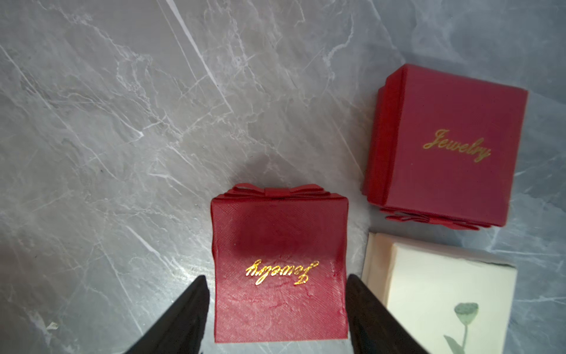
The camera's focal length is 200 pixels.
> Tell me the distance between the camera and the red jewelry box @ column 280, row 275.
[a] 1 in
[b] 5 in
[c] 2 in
b
